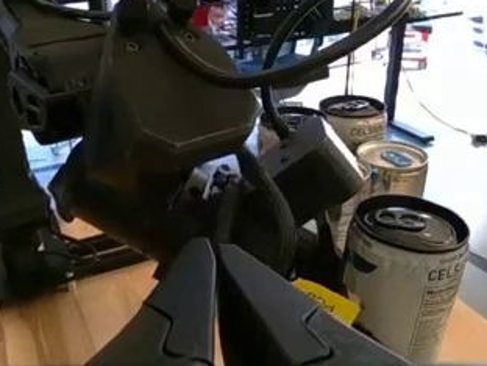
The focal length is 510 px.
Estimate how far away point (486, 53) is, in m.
4.257
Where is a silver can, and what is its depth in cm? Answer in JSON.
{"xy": [394, 158], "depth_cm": 38.1}
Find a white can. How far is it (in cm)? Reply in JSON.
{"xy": [356, 111], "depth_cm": 41.2}
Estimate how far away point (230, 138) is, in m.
0.210
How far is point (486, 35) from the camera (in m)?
4.246
